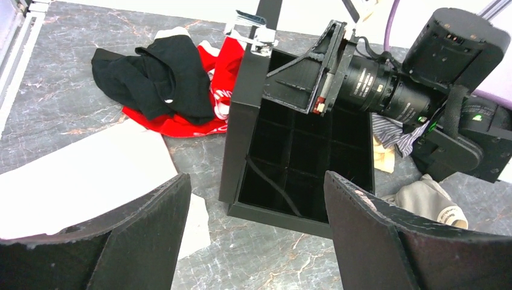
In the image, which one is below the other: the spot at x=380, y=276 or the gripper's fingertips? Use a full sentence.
In the image, the spot at x=380, y=276 is below the gripper's fingertips.
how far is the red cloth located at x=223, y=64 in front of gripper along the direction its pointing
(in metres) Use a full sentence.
The red cloth located at x=223, y=64 lies ahead of the gripper tips, along the gripper axis, by 0.366 metres.
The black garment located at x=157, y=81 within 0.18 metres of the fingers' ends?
no
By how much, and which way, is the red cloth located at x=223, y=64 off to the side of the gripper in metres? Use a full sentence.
The horizontal offset in the image from the tool tip to the red cloth located at x=223, y=64 is 0.068 metres left.
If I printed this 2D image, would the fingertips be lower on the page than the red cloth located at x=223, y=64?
Yes.
